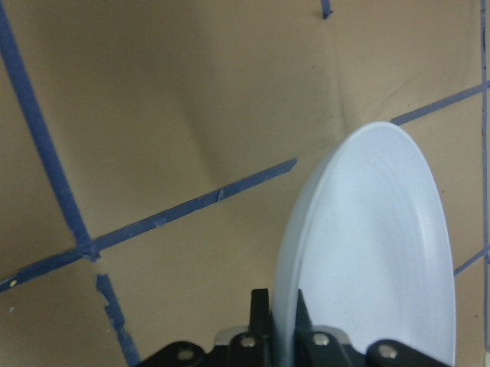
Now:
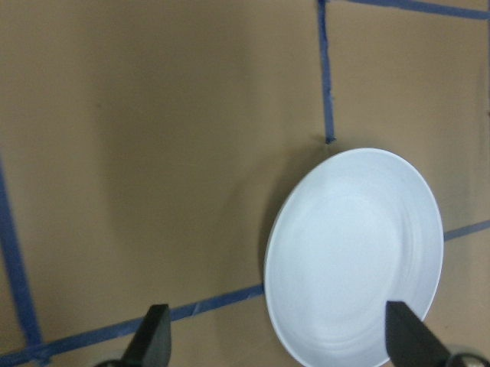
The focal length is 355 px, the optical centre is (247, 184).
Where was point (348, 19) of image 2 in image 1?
out of view
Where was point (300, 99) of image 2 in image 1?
out of view
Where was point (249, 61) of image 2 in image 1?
out of view
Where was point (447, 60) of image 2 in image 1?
out of view
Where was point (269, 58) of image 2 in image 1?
out of view
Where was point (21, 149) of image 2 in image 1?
out of view
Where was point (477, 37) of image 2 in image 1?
out of view
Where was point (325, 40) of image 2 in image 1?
out of view
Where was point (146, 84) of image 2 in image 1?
out of view
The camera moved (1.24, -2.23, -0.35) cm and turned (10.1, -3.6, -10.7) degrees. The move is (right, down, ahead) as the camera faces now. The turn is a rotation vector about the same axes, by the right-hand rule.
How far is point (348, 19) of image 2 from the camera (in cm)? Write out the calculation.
Match in image 1: out of view, so can't triangulate
Estimated depth ≈ 31.9 cm
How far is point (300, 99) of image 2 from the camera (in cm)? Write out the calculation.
Match in image 1: out of view, so can't triangulate
Estimated depth ≈ 30.8 cm
